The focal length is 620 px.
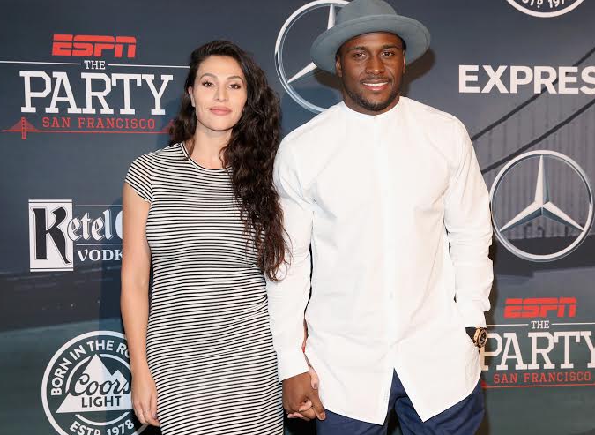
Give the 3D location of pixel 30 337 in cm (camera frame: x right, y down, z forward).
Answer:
(-112, 50, 261)

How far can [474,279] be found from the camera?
1.95m

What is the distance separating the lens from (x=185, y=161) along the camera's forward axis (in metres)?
2.02

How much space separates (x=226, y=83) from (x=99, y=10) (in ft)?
2.98

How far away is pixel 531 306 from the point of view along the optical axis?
9.03ft

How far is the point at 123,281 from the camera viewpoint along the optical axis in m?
1.95

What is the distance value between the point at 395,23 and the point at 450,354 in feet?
3.35

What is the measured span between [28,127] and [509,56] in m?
2.07

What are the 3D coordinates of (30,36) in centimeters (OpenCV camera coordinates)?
(-109, -74, 253)

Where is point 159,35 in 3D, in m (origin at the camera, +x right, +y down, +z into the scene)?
(-0.57, -0.76, 2.58)

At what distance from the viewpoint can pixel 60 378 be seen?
262 centimetres

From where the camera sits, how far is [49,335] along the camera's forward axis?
262cm

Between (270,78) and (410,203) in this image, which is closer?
(410,203)

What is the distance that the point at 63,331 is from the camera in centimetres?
262

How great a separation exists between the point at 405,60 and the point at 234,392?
1208 mm

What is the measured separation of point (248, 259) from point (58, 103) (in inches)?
46.8

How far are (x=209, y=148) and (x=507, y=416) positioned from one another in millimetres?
1824

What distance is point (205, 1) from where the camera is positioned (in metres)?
2.58

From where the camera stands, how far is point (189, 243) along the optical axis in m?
1.91

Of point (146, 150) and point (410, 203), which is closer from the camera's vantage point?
point (410, 203)

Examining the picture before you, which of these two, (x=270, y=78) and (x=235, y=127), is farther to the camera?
(x=270, y=78)
